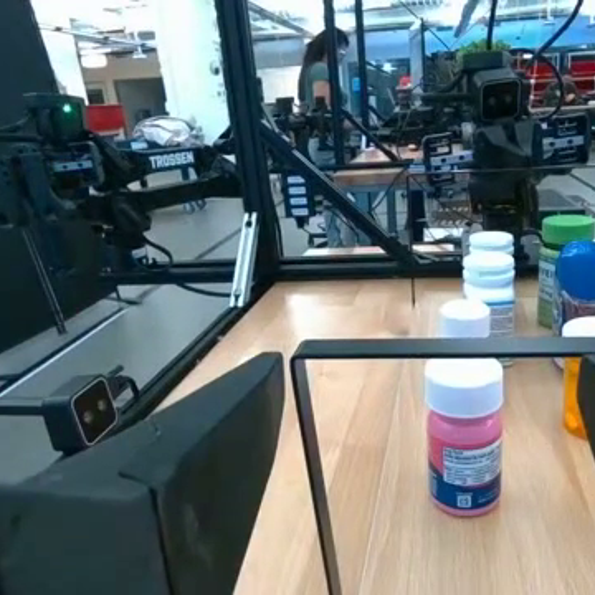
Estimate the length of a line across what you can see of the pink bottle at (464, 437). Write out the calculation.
Physical size ≈ 3.8 cm
Opposite edges: (427, 437), (501, 437)
Size in the image = 501 − 427 = 74 px
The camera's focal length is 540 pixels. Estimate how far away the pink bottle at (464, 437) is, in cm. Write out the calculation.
Depth = focal length × physical size / size in the image = 540 × 3.8 / 74 = 27.7 cm
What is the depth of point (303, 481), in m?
0.39
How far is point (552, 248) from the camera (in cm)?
46.8
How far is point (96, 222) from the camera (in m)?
0.79
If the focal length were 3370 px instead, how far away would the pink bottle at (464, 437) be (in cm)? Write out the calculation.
Depth = focal length × physical size / size in the image = 3370 × 3.8 / 74 = 173.1 cm
